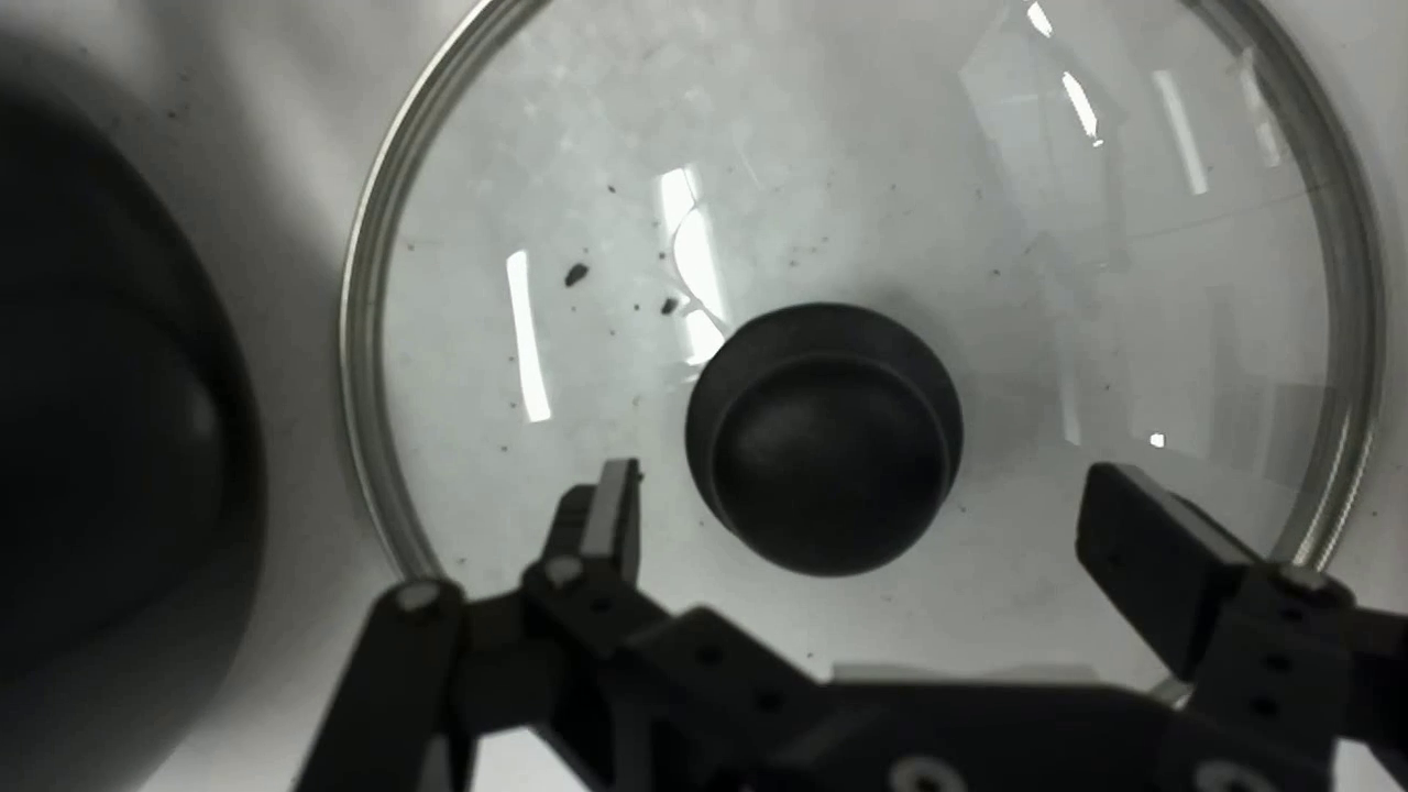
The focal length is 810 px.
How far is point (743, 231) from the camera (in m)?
0.206
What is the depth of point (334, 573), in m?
0.248
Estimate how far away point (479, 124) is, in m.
0.207
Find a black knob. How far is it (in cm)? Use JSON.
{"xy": [823, 421], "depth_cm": 16.7}
